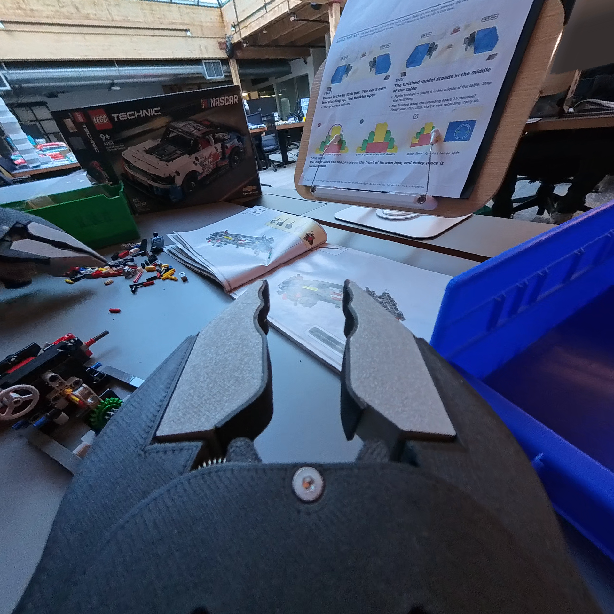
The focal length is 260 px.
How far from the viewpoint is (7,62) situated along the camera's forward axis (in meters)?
4.860

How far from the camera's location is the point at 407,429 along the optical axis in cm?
6.3

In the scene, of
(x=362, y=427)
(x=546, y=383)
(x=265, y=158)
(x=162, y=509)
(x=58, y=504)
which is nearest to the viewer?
(x=162, y=509)

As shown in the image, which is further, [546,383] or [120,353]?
[120,353]

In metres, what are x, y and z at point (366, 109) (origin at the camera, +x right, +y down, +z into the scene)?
(0.093, -0.306, 0.400)

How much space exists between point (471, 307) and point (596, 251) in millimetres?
154

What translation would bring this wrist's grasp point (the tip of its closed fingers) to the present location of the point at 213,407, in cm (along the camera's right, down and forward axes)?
(-2.4, 4.1, -8.5)

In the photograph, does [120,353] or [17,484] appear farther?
[120,353]

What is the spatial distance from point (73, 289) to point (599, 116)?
1740 mm

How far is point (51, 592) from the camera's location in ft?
0.132

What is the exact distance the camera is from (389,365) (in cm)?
8.2

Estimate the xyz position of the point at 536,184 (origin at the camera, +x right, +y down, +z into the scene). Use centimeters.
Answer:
(198.0, -105.4, 221.9)

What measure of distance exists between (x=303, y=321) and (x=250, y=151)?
65.7 centimetres

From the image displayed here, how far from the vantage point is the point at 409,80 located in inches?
14.09

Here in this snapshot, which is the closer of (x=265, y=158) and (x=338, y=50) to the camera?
(x=338, y=50)

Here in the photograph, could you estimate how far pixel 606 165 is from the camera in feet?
4.305

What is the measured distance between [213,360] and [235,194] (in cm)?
81.5

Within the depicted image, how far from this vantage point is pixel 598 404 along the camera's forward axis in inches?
6.87

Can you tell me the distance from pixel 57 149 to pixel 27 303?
4856 mm

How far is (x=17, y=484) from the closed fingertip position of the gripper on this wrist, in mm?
246

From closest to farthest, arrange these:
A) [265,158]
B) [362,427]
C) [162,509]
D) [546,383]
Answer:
[162,509], [362,427], [546,383], [265,158]

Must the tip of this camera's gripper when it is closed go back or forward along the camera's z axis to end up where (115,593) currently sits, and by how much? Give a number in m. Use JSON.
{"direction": "back", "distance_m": 0.115}

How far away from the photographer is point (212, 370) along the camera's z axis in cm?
7.9

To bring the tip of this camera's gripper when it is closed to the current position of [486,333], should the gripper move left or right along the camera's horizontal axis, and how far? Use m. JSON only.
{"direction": "right", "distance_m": 0.122}

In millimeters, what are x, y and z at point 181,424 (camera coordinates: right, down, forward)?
(-31, 29, 64)

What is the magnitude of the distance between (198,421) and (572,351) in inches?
11.18

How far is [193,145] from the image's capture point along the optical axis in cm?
70.3
